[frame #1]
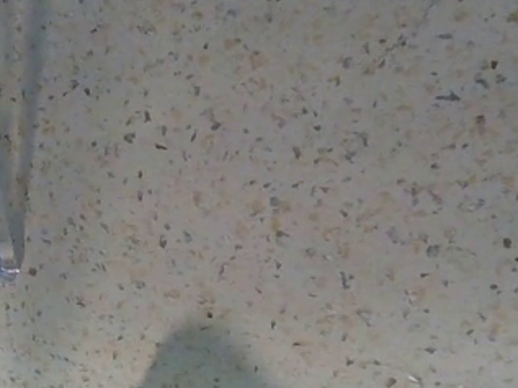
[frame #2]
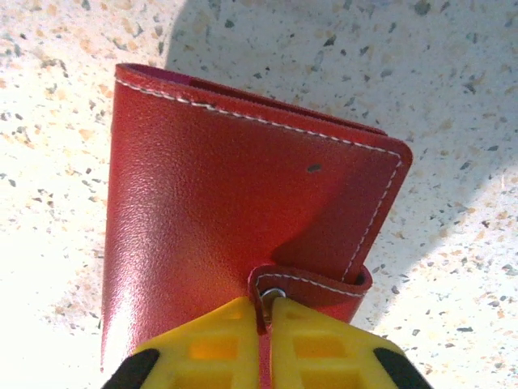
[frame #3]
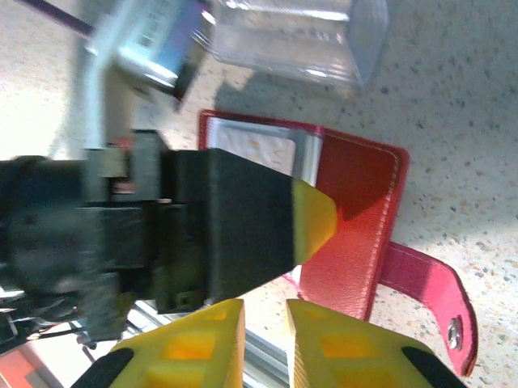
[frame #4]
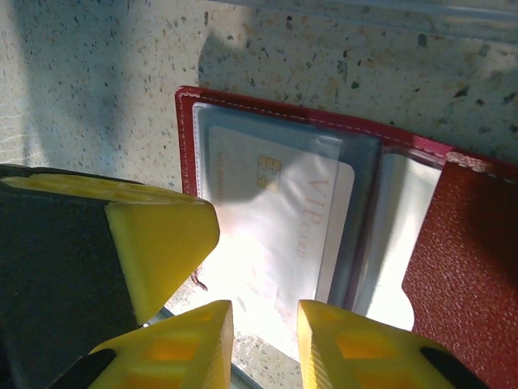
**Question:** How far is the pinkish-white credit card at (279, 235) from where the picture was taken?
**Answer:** About 4.3 inches.

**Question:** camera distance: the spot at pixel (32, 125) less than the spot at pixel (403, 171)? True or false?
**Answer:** False.

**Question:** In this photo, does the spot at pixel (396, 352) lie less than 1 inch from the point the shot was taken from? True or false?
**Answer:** False.

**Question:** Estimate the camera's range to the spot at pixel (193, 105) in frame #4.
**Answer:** The depth is 4.9 inches.

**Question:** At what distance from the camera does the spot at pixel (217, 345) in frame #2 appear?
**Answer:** I'd estimate 2.8 inches.

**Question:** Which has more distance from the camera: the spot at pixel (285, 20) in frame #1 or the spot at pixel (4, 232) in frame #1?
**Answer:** The spot at pixel (4, 232) in frame #1 is more distant.

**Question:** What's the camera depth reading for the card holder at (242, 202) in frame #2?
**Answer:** It's 3.2 inches away.

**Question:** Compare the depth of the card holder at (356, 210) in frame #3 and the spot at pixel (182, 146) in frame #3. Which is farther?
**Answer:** Looks like the spot at pixel (182, 146) in frame #3.

